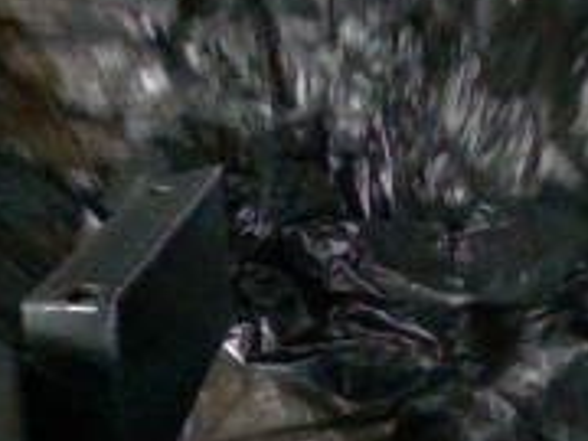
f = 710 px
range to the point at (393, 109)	97 mm.
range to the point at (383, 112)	97 mm.
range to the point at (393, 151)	101 mm.
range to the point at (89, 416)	72 mm.
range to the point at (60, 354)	71 mm.
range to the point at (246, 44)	97 mm.
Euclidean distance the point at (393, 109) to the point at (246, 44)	22 mm.
